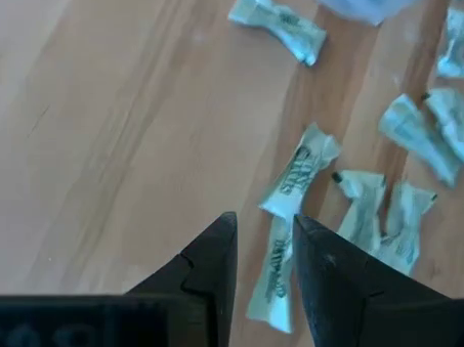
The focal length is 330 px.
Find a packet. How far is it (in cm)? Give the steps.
Position in the image: (404, 126)
Endpoints: (388, 109), (459, 166)
Size in the image = √((459 − 388)² + (166 − 109)²) = 91 px
Actual size ≈ 5.6 cm
Distance from the camera = focal length × actual size / size in the image = 330 × 5.6 / 91 = 20.3 cm
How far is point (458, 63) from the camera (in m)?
0.215
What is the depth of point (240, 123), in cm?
19.4
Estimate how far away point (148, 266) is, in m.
0.172
